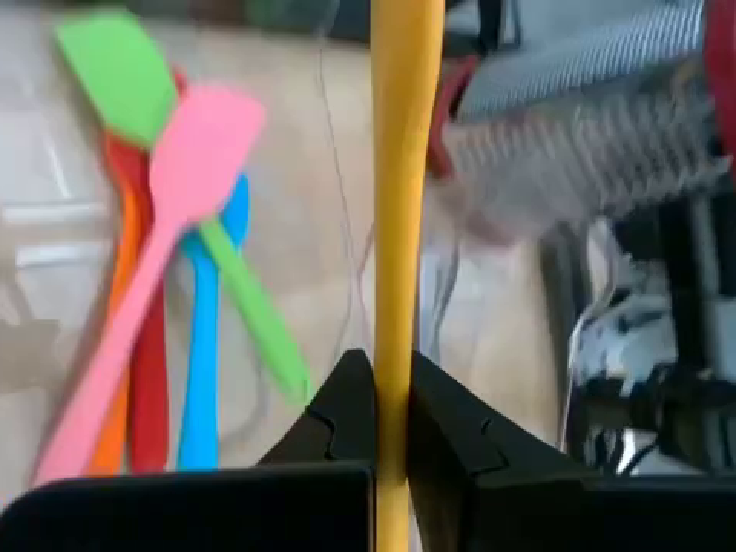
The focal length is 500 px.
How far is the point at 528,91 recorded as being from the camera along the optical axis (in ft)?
1.131

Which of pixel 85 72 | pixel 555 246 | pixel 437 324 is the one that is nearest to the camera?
pixel 85 72

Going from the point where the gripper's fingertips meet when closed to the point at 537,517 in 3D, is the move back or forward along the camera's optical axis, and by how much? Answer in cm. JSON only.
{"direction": "back", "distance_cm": 6.6}

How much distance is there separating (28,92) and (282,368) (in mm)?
169

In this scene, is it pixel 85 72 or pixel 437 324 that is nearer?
pixel 85 72

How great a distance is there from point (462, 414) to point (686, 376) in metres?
0.504

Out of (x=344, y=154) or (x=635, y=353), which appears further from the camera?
(x=635, y=353)

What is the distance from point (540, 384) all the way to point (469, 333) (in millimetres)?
129

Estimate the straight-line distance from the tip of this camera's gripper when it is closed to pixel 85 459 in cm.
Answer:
17.0

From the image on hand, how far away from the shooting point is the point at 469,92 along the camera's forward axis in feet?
1.250

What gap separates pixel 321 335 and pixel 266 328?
0.294 feet

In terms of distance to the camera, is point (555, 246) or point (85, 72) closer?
point (85, 72)

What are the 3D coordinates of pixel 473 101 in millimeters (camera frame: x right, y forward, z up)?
(78, 376, 130)

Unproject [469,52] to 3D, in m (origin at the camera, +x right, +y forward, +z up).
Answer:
(0.082, 0.410, 0.182)

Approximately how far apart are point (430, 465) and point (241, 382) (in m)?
0.219

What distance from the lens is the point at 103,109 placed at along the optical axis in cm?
21.1

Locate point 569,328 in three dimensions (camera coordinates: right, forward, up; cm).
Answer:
(21.2, 53.5, -5.6)

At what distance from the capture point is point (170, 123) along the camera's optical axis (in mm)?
218

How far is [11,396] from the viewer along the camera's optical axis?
0.200m

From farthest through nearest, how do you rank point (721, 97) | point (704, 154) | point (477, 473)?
point (704, 154), point (721, 97), point (477, 473)

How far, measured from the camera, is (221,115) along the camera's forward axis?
225 mm

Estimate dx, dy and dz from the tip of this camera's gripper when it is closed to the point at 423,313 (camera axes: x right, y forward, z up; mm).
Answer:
(39, 277, -9)

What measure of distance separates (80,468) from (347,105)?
0.882 ft

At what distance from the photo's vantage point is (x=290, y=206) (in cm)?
30.8

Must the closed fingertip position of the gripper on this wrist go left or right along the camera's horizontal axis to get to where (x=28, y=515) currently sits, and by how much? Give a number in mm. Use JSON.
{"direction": "left", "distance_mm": 28}

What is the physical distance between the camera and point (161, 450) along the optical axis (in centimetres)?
23.4

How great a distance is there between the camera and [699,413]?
18.13 inches
